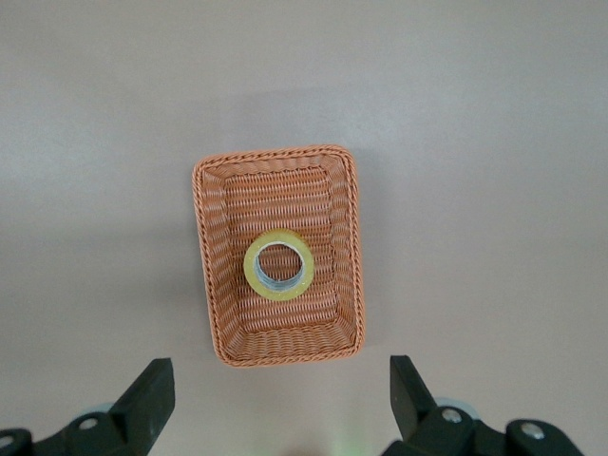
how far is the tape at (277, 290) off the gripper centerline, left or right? 0.032 meters left, more or less.
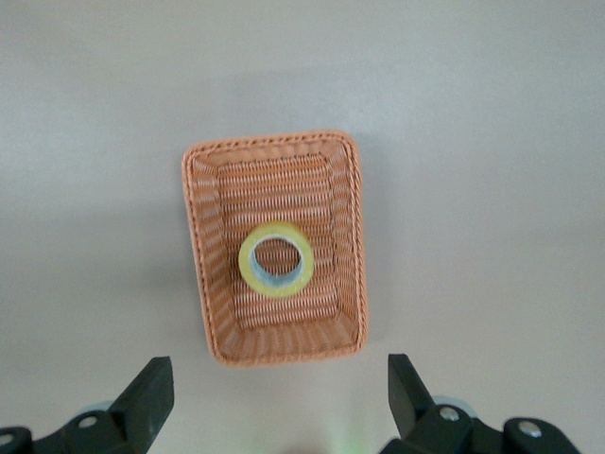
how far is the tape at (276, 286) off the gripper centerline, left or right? 0.029 meters left, more or less.
